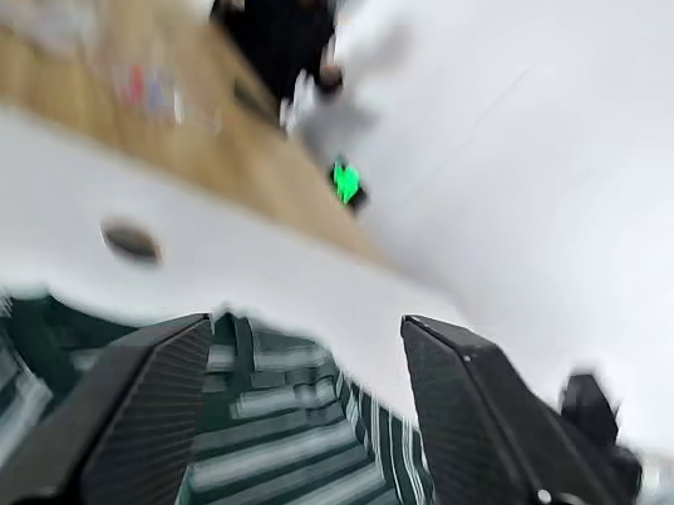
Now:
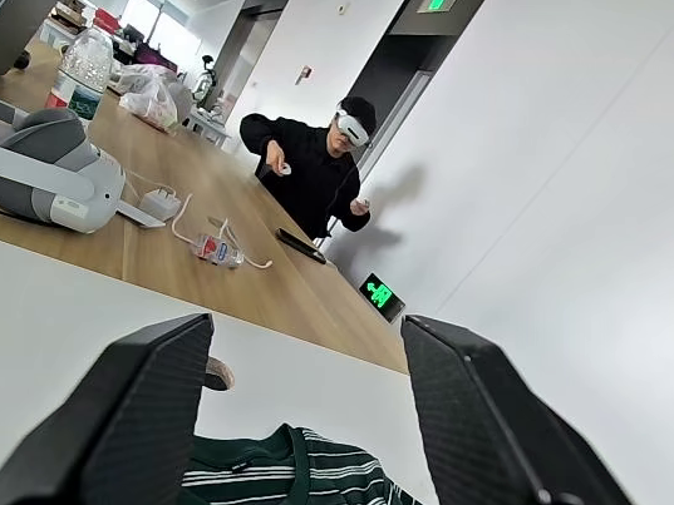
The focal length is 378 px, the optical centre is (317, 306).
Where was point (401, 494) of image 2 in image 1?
[352, 385]
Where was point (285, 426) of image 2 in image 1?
[229, 315]
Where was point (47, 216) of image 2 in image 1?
out of view
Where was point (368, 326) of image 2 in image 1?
[333, 210]
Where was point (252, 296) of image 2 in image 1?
[196, 159]
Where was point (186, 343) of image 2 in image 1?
on the gripper
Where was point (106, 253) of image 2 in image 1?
out of view
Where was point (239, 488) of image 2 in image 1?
hidden
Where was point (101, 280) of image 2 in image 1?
out of view
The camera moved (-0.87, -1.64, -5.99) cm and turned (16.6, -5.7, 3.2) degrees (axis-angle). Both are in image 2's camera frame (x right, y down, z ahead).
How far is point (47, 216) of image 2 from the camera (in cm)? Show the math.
Same point in image 1: out of view, so can't triangulate
Depth by eye ≈ 39.2 cm
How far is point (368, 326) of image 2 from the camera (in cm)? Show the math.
Same point in image 1: (333, 210)
Lens distortion: small
With the camera's turn undone = (333, 210) rotated by (-16.6, 5.7, -3.2) degrees = (368, 319)
Shift in y = 319 - 326 = -7 px, too small to triangulate
Depth by eye ≈ 80.8 cm
